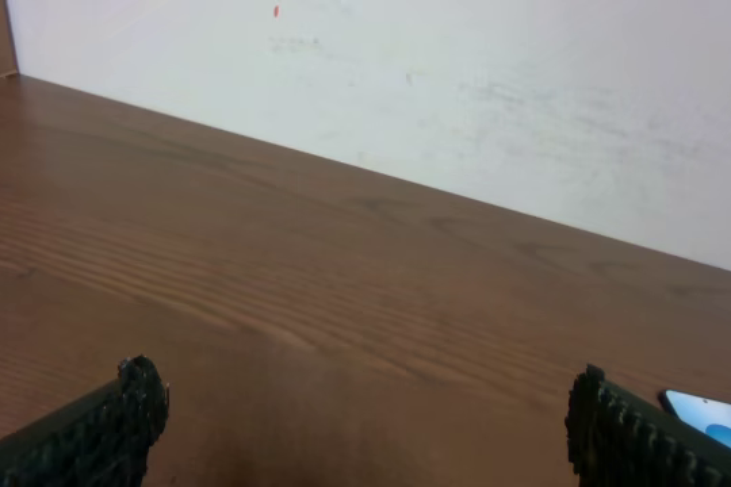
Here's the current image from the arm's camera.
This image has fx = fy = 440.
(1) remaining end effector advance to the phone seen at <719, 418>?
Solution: 18.3 centimeters
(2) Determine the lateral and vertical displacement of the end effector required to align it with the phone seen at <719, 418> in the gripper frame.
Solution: Right 28.5 centimeters, down 20.8 centimeters
